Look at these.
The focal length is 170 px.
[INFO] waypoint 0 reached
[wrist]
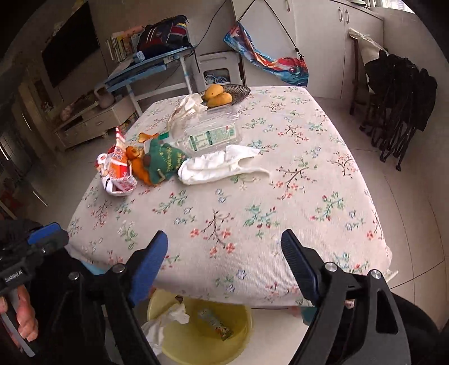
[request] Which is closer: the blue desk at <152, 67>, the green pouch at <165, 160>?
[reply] green pouch
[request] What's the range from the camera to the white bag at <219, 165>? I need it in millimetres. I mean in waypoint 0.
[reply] 246
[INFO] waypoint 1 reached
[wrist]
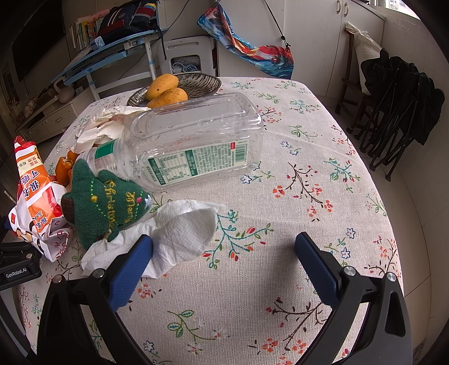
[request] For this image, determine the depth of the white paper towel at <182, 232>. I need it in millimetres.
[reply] 98
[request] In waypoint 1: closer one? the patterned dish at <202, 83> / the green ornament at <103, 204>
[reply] green ornament
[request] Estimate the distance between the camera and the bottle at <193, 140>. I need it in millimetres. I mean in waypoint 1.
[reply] 115
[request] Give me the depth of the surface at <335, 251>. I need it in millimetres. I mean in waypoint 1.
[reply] 102
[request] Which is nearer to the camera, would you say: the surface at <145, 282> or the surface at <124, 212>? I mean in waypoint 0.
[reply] surface at <145, 282>
